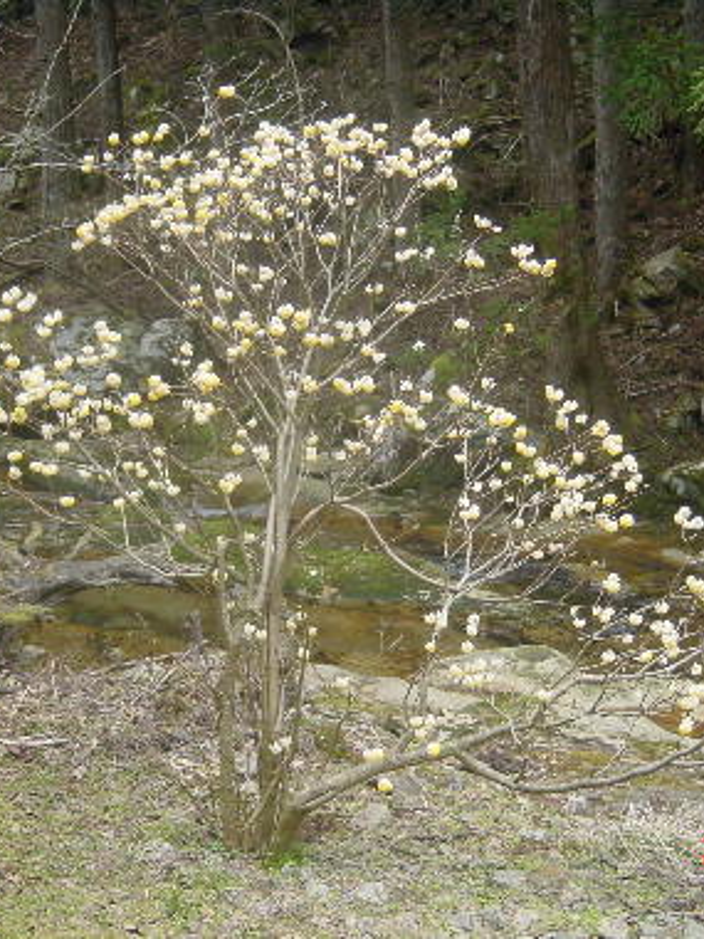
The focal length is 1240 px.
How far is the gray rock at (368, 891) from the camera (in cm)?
448.8
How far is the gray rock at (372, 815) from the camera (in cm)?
525.2
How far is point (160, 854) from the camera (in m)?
4.555
